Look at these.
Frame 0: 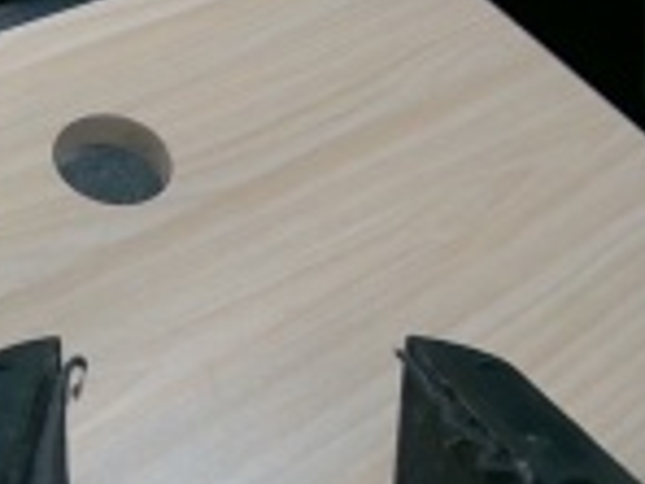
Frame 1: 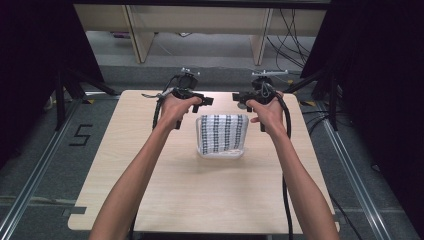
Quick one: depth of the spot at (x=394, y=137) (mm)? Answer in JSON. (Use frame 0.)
{"result_mm": 450}
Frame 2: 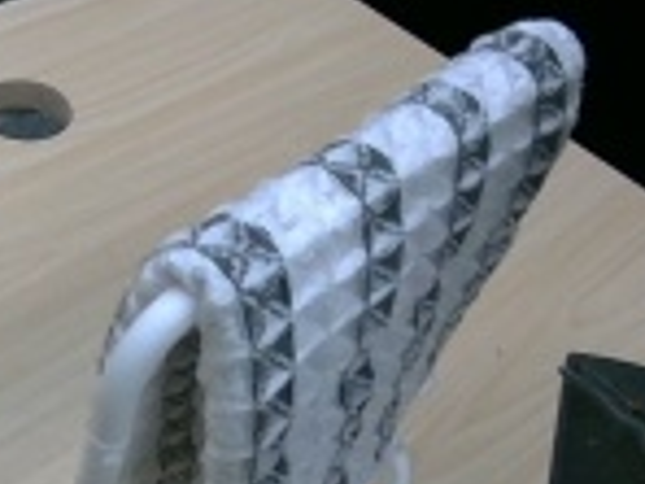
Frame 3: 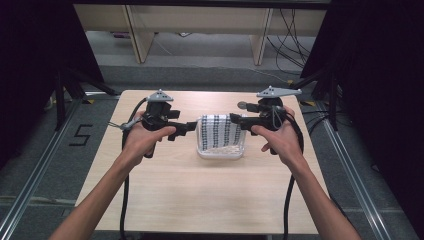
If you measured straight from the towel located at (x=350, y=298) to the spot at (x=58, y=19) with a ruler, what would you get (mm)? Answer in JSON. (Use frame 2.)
{"result_mm": 415}
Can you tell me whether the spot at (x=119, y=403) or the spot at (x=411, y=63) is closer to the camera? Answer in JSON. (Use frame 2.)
{"result": "spot at (x=119, y=403)"}
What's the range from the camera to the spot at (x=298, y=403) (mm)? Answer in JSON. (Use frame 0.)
{"result_mm": 343}
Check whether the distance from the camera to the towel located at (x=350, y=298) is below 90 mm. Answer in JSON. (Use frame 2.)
{"result": false}
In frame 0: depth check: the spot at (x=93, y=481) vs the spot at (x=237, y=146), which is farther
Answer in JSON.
{"result": "spot at (x=237, y=146)"}
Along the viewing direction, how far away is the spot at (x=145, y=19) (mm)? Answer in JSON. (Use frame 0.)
{"result_mm": 448}
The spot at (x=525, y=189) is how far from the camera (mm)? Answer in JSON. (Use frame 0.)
{"result_mm": 457}
